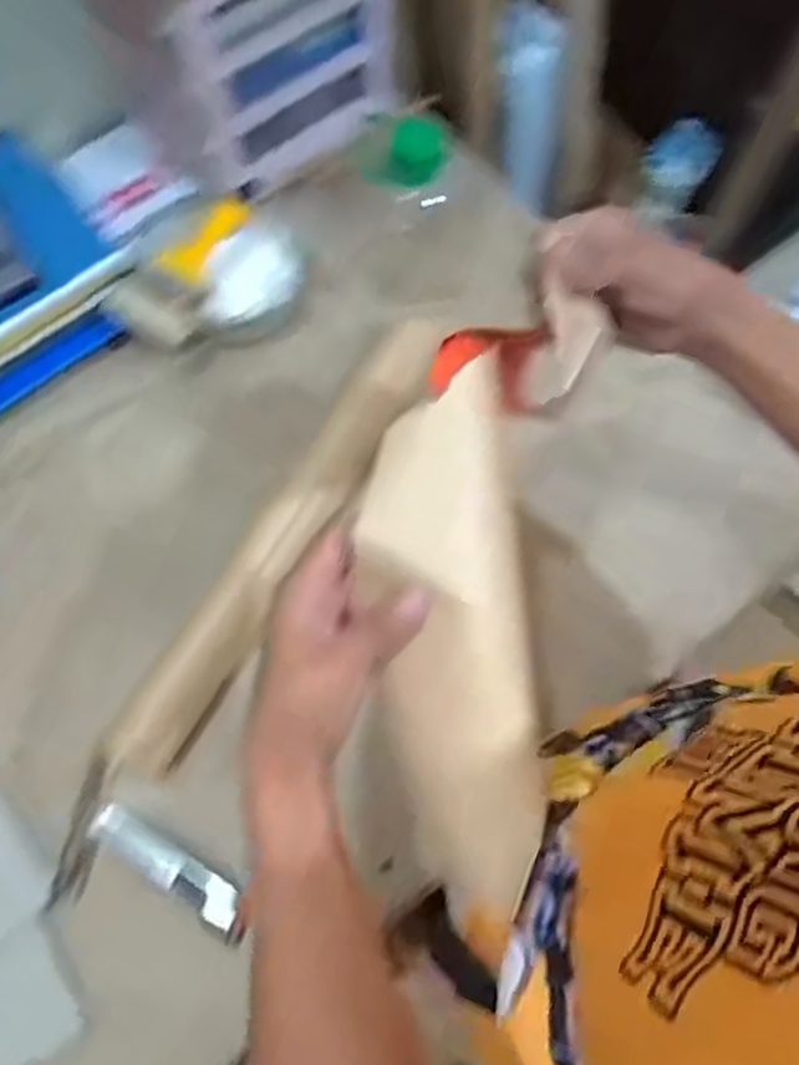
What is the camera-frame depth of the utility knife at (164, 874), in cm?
64.5
